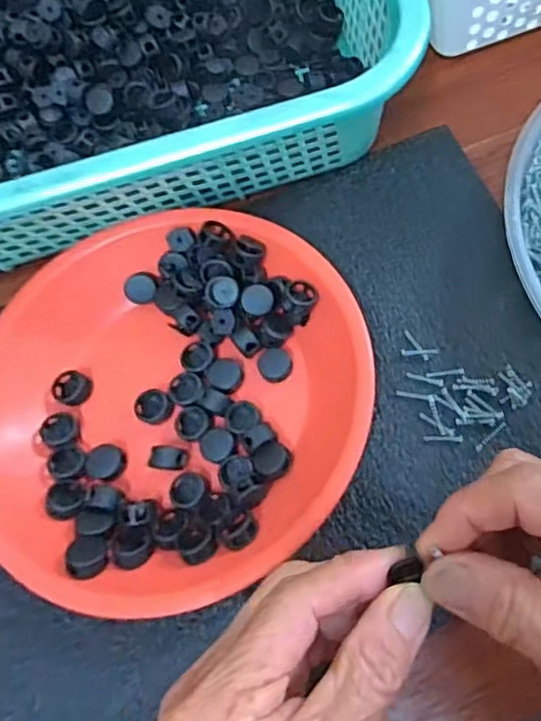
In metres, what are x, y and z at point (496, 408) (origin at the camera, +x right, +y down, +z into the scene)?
(0.118, 0.023, 0.309)

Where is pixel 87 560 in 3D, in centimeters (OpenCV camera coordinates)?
(-7.4, 8.4, 31.5)

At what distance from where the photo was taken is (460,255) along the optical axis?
34.0cm

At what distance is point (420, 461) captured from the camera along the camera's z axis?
1.031 ft

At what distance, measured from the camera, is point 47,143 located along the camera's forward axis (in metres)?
0.414

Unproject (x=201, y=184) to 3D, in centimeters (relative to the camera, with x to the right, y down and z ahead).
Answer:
(-3.4, -10.1, 35.4)

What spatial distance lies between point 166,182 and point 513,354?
0.206m

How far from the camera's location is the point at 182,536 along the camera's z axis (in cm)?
32.0

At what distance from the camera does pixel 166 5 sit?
39.7cm

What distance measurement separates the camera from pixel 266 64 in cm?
39.7

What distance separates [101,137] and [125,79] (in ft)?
0.136

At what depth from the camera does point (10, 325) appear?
358 mm

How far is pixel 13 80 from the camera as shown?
0.421 m

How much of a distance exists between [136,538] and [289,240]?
0.163 meters

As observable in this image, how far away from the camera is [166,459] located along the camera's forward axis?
0.331 m

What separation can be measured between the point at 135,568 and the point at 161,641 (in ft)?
0.123

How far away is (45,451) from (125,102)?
8.45 inches
